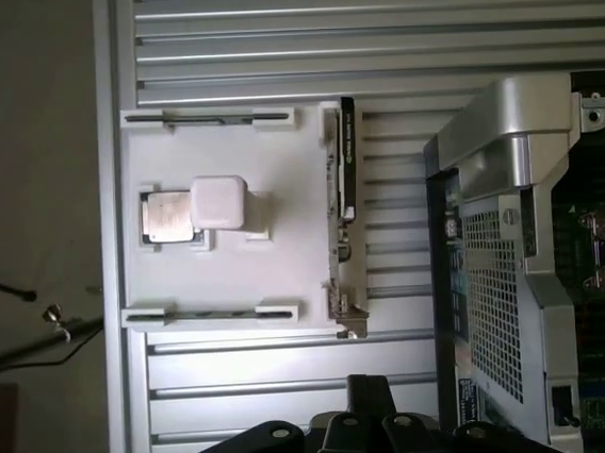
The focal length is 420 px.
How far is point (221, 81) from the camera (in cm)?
38.1
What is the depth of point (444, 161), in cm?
31.1
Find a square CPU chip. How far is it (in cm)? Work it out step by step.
Pixel: (165, 216)
Opposite edges: (170, 192), (172, 242)
Apparent span = √((172 - 170)² + (242 - 192)²) = 50 px
Real span ≈ 4.3 cm
Depth = focal length × real span / apparent span = 420 × 4.3 / 50 = 36.1 cm
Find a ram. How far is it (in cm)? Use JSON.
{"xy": [235, 118], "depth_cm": 35.1}
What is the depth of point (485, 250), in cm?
27.7
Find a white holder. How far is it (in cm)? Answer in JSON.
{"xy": [283, 268], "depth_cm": 36.5}
